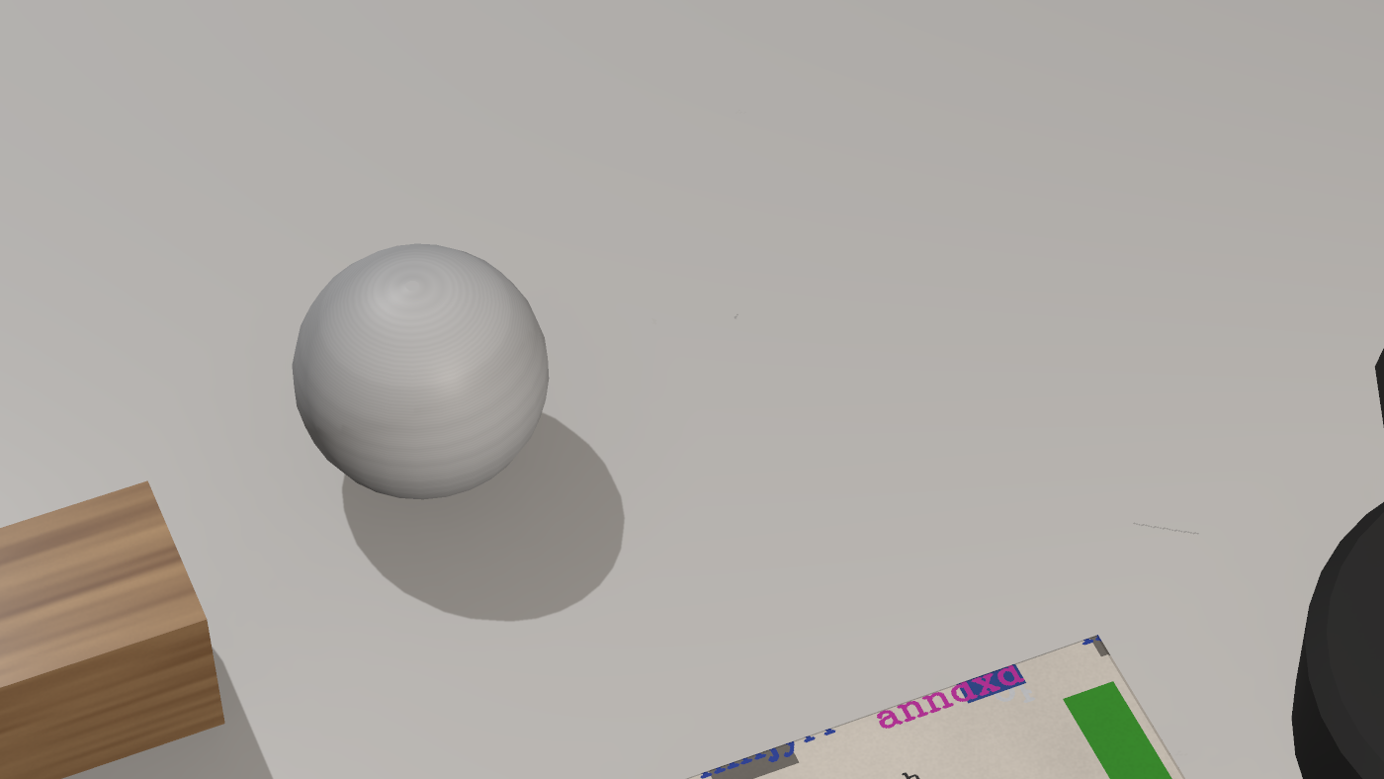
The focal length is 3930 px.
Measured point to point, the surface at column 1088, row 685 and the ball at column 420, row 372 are 0.16 meters apart.
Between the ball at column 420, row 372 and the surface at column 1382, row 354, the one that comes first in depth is the surface at column 1382, row 354.
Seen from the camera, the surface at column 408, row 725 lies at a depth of 0.85 meters.
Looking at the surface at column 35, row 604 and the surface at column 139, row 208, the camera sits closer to the surface at column 35, row 604.
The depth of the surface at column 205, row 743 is 0.84 meters.
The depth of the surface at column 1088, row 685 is 0.80 meters.
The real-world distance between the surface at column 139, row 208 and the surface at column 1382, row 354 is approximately 0.35 meters.
